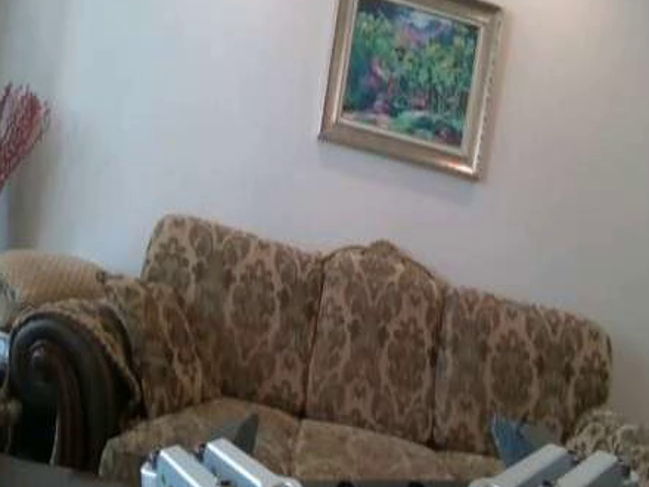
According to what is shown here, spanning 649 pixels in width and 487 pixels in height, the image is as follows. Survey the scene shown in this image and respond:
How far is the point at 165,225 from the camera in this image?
2124 mm

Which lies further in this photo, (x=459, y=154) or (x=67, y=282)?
(x=459, y=154)

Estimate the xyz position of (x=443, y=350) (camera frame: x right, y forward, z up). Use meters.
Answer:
(0.527, 2.093, -0.356)

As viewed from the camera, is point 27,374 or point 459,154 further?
point 459,154

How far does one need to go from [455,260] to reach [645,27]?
1386 mm

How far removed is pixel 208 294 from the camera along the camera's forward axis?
206.5cm

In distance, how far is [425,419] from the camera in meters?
2.01

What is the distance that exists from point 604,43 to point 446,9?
2.815 feet

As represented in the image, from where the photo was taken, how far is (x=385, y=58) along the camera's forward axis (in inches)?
96.98

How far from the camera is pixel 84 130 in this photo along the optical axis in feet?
8.02

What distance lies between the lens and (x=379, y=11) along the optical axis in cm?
245.8

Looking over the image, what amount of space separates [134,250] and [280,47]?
105.3cm

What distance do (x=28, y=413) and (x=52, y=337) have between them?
200 mm

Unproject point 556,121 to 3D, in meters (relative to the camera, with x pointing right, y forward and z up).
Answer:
(1.215, 2.470, 0.477)

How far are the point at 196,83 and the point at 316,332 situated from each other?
1141mm

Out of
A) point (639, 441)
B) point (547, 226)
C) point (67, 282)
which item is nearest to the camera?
point (639, 441)

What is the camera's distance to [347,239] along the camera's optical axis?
2.44m

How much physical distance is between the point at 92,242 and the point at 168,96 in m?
0.66

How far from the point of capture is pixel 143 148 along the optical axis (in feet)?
8.02

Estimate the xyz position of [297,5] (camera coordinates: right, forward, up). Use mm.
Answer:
(-136, 2475, 904)

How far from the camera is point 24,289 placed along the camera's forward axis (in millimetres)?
1808

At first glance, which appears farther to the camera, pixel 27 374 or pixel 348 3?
pixel 348 3

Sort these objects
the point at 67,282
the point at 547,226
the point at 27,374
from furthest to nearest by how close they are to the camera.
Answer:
the point at 547,226, the point at 67,282, the point at 27,374
